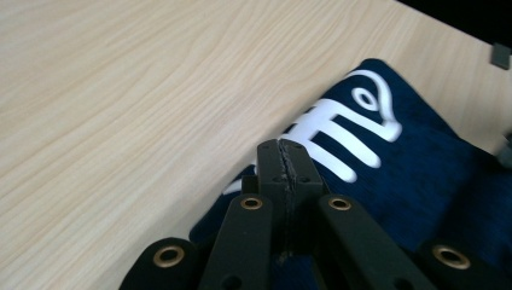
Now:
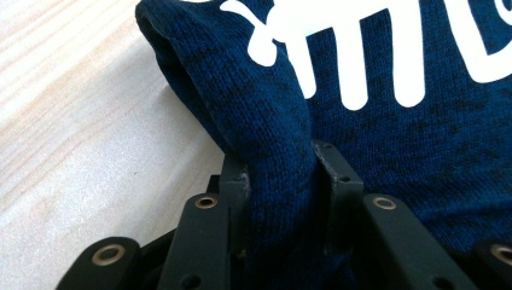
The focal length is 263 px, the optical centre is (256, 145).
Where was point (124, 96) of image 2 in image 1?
[185, 198]
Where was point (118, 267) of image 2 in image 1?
on the gripper
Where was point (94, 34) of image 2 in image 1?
[169, 158]
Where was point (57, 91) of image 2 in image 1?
[146, 195]
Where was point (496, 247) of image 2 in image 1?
on the gripper
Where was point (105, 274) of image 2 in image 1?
on the gripper
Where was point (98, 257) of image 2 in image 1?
on the gripper
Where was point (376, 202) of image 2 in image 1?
on the gripper
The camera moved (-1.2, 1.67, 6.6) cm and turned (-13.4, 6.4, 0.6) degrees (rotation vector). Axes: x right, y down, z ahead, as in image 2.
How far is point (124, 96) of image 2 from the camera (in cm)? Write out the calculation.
Match in image 1: (185, 198)
Lens distortion: small
With the camera's turn undone = (185, 198) rotated by (13.4, -6.4, -0.6) degrees = (154, 137)
Disparity in y = 137 − 96 = 41 px
Pixels from centre = 137 − 145 = -8 px
Depth = (focal length × move down − pixels from centre × move ahead) ÷ disparity = (263 × 1.67 − (-8) × 6.6) ÷ 41 = (439.21 − (-52.8)) ÷ 41 = 492.01 ÷ 41 = 12.0 cm
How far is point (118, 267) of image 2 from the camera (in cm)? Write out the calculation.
Match in image 1: it moves with the camera, so can't triangulate
Estimated depth ≈ 5.3 cm
